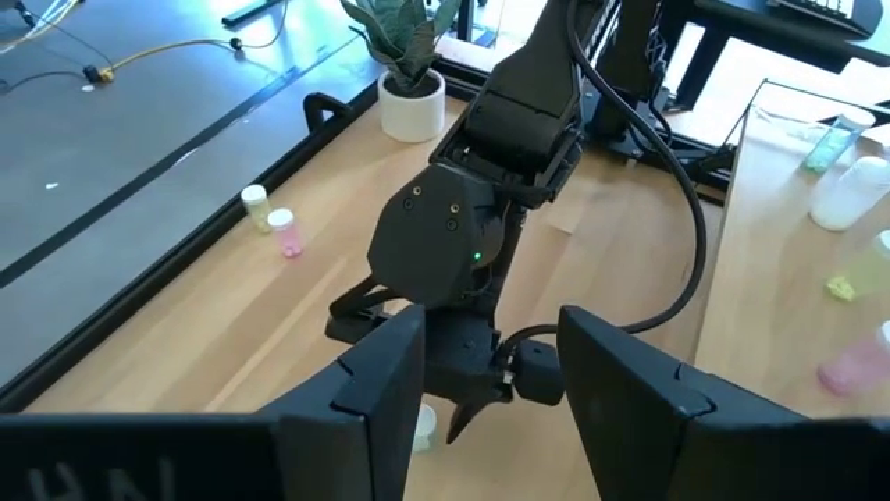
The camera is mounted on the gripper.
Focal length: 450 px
Which direction, right or left, would the bottle cap at pixel 280,217 need to go to end up on the other side of the pale yellow bottle at pixel 860,279 as seen by the camera?
Right
Should a person facing the camera turn left to look at the pale yellow bottle at pixel 860,279?
Yes
